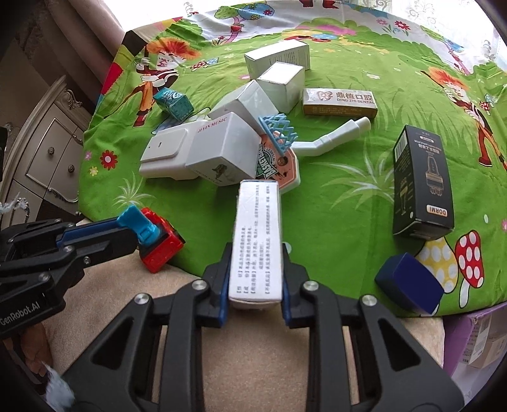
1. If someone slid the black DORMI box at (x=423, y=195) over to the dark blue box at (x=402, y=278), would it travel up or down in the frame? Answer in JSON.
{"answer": "down"}
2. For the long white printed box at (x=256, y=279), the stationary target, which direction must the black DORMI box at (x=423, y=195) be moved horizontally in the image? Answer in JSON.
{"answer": "left"}
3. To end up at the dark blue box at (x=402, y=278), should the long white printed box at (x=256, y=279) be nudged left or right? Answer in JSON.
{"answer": "right"}
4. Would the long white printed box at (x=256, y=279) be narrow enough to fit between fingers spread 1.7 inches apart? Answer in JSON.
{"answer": true}
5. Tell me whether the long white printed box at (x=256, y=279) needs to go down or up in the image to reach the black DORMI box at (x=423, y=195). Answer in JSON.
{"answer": "up"}
